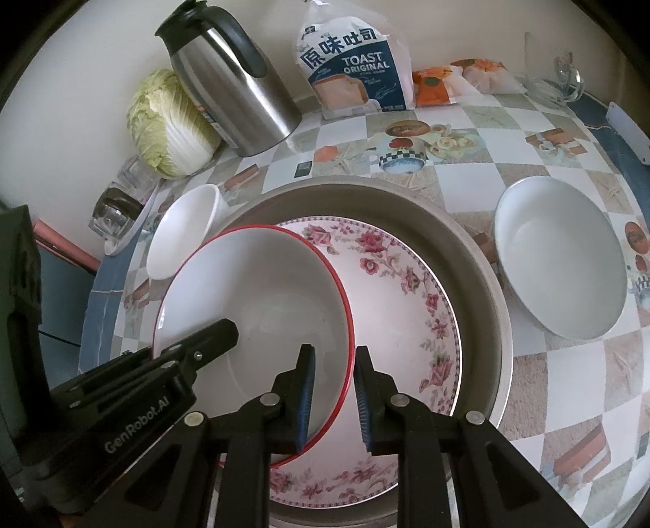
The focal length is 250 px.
Operator: Estimate the real-world distance between the surface at (x=269, y=167) and the wide steel basin at pixel (x=475, y=276). Not visible? Then just say None.
Robot: 28.4 cm.
Operator: Compare the depth of the surface at (x=473, y=390) and the surface at (x=444, y=241). Which is farther?
Robot: The surface at (x=444, y=241).
Operator: What's the depth to the surface at (x=120, y=312)?
Robot: 33.1 cm.
Operator: Find a pink-flowered plate and give the pixel. Not visible? Then just say None.
Robot: (x=398, y=293)
